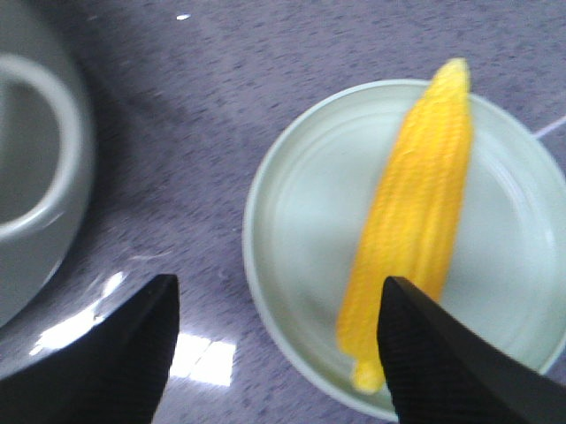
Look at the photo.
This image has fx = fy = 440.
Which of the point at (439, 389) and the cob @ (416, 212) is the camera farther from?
cob @ (416, 212)
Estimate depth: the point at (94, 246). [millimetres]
272
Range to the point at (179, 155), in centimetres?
28.4
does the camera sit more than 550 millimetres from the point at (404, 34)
no
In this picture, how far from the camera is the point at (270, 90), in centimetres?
29.5
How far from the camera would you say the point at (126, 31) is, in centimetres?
29.7
